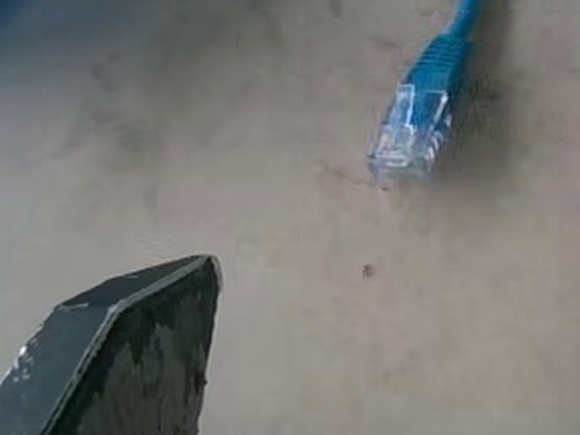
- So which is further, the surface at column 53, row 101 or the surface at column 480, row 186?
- the surface at column 53, row 101
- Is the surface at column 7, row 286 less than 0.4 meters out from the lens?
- yes
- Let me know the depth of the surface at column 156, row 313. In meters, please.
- about 0.082 meters
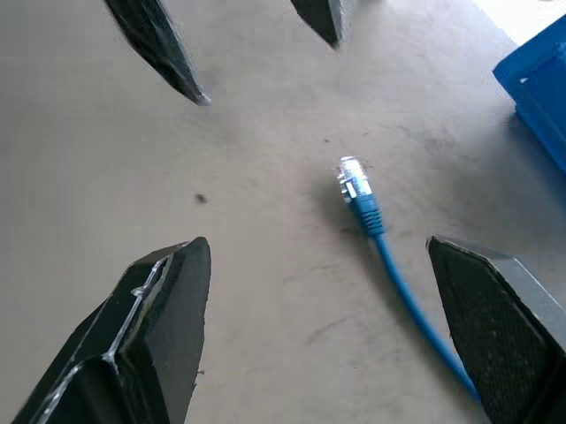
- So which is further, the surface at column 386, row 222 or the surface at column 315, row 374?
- the surface at column 386, row 222
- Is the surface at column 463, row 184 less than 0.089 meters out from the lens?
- no
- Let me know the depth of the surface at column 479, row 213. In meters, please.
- about 0.178 meters
